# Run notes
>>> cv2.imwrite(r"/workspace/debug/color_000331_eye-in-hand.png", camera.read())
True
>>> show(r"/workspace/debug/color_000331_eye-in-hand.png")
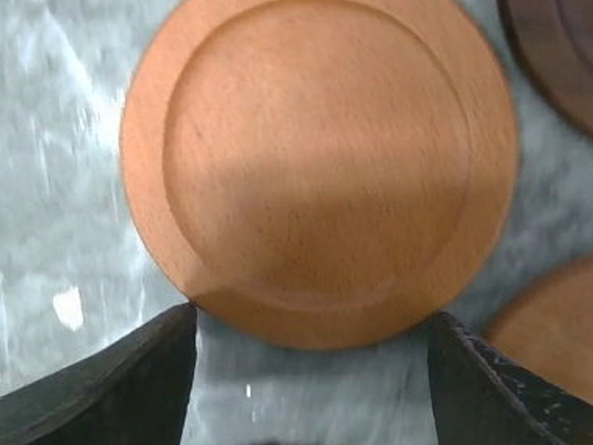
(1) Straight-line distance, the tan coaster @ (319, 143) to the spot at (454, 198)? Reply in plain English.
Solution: I get 1.3 in.
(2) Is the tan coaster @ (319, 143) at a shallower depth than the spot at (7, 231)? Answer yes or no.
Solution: yes
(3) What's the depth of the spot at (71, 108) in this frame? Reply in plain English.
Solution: 5.9 in, roughly.
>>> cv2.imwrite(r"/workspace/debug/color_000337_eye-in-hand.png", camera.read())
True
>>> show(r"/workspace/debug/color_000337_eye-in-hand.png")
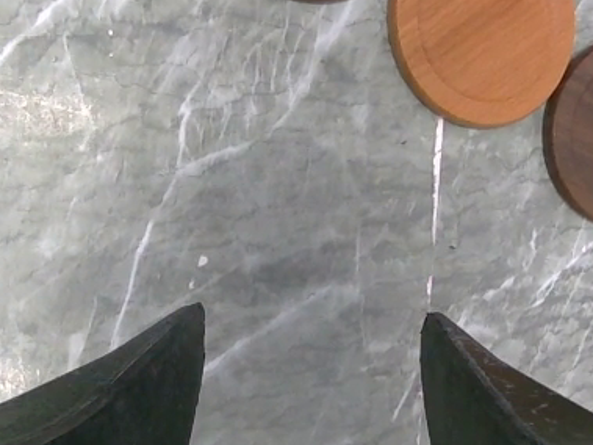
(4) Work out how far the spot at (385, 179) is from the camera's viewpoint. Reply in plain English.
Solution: About 10.3 in from the camera.
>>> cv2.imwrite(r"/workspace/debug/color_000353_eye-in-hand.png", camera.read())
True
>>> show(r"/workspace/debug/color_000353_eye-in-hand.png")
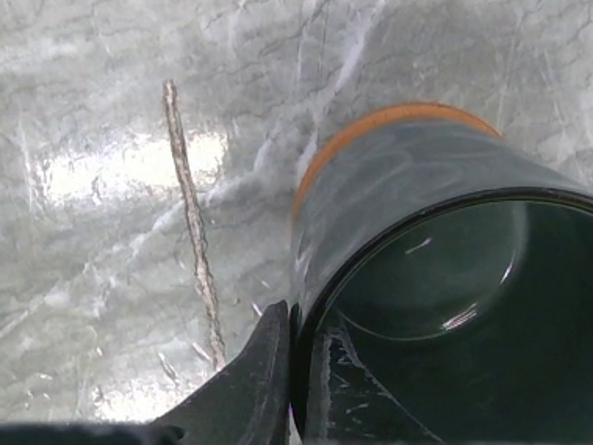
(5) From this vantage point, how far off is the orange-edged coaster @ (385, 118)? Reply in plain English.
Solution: The orange-edged coaster @ (385, 118) sits about 8.6 in away.
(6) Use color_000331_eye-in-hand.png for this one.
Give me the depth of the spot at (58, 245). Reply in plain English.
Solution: That's 6.2 in.
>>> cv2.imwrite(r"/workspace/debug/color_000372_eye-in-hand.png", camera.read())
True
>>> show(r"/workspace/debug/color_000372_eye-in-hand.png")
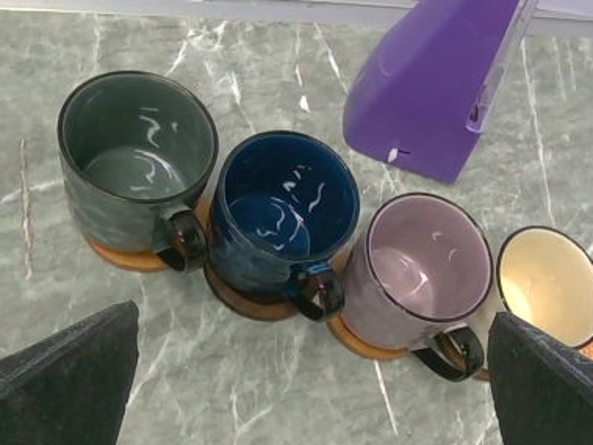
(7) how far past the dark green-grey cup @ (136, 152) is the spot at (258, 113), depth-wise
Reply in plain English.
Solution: Roughly 3.2 in.
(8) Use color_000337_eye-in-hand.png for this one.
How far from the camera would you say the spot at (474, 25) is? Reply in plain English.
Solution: The depth is 10.2 in.
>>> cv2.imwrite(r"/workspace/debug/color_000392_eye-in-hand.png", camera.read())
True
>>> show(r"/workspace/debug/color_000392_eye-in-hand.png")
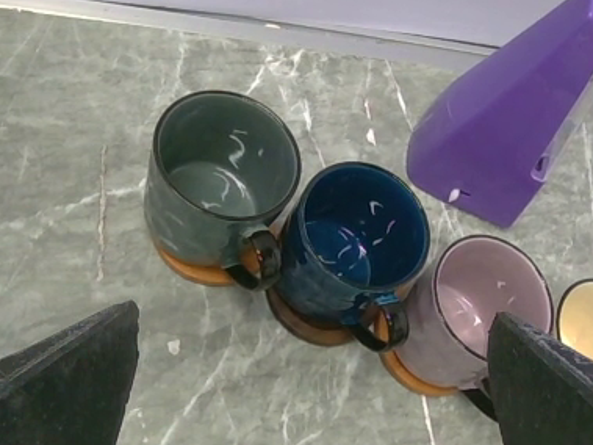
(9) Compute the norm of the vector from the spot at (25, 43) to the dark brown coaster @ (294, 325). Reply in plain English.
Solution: I'd say 11.5 in.
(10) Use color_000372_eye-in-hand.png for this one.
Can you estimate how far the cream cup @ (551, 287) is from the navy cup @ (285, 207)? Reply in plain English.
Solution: Looks like 8.0 in.
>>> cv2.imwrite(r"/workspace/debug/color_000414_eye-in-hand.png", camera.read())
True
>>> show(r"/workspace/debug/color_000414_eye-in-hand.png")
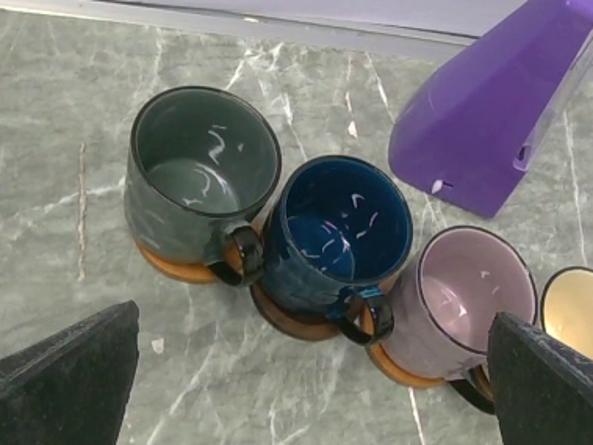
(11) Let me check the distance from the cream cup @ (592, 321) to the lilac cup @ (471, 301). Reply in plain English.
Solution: Looks like 3.6 in.
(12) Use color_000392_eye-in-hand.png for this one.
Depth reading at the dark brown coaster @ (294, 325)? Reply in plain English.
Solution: About 17.0 in from the camera.
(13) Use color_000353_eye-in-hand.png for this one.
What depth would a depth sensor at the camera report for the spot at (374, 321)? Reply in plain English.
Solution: 7.9 in from the camera.
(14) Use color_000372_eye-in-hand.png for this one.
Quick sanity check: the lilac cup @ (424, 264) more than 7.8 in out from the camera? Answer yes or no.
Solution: yes
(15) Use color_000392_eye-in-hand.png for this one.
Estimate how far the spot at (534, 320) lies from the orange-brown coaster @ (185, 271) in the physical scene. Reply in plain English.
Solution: Roughly 9.4 in in a straight line.
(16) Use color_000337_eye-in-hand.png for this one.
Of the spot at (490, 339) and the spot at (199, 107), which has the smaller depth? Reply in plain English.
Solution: The spot at (199, 107) is the nearer one.
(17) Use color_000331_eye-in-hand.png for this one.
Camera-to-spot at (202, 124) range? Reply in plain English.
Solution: The spot at (202, 124) sits about 5.5 in away.
